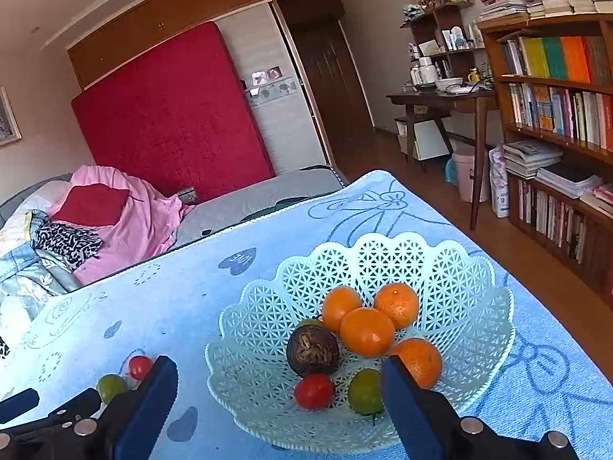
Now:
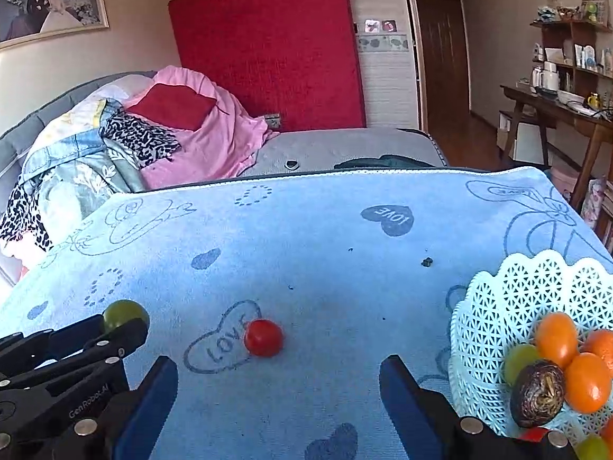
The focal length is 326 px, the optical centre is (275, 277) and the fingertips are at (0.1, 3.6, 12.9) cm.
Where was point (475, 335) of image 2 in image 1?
[259, 325]
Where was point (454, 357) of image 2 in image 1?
[232, 344]
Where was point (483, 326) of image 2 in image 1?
[268, 317]
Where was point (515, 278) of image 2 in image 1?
[296, 274]
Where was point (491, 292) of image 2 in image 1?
[271, 292]
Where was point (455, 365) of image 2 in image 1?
[235, 349]
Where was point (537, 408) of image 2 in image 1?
[304, 361]
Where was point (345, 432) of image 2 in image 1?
[190, 411]
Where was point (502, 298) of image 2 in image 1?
[286, 293]
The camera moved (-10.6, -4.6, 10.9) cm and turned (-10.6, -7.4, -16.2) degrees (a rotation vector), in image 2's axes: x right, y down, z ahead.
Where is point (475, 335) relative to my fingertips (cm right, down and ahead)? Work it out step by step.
Same point in image 1: (259, 325)
Lens distortion: too large to triangulate
Estimated depth ≈ 17.1 cm
Right of the camera ≈ 12.3 cm
Down from the camera ≈ 3.6 cm
Offset = (right, down, depth) − fingertips = (12.3, 3.6, 17.1) − (0.1, 3.6, 12.9) = (12.2, 0.0, 4.2) cm
Between the fingers? no
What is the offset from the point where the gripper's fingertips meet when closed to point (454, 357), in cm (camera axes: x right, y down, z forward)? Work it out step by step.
Same point in image 1: (232, 344)
Lens distortion: too large to triangulate
Estimated depth ≈ 14.5 cm
Right of the camera ≈ 9.1 cm
Down from the camera ≈ 4.1 cm
Offset = (right, down, depth) − fingertips = (9.1, 4.1, 14.5) − (0.1, 3.6, 12.9) = (9.0, 0.5, 1.6) cm
Between the fingers? no
